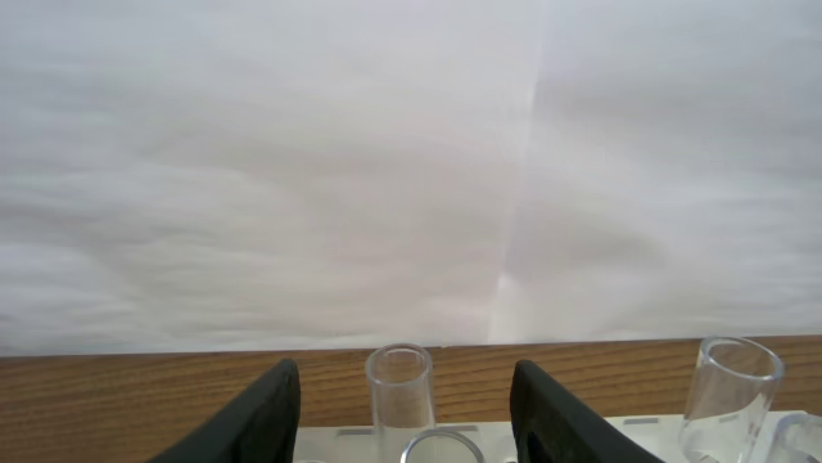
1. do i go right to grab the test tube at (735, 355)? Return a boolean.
true
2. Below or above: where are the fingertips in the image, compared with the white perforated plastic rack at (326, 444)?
above
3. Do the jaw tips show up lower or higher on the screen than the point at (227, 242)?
lower
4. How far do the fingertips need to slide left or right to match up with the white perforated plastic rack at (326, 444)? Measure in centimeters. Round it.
left 5
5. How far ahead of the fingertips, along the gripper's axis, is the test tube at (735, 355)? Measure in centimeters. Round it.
17
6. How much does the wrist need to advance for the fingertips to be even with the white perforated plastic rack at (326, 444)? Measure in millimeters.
78
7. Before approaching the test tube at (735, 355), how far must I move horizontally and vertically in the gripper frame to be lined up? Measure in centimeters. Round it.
right 23, down 14
